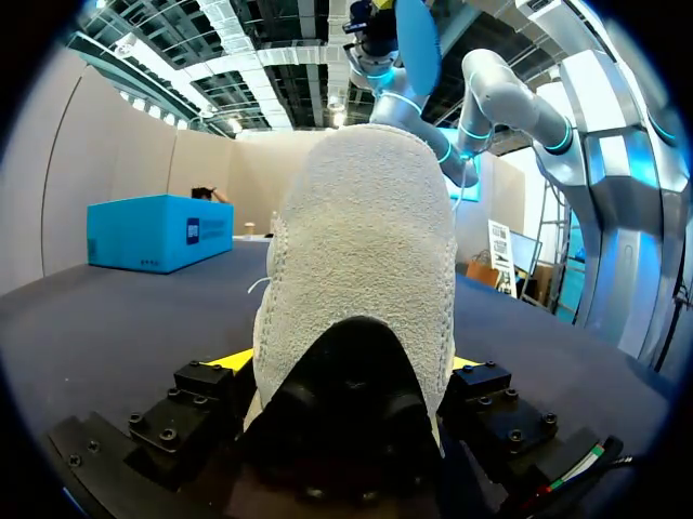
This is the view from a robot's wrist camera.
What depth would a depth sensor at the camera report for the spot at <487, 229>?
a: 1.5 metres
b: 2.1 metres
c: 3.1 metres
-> b
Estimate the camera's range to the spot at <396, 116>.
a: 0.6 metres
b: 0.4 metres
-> b
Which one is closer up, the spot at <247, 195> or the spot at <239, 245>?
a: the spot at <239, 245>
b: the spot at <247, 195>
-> a
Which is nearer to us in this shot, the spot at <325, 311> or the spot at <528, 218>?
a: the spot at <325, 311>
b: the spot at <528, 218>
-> a
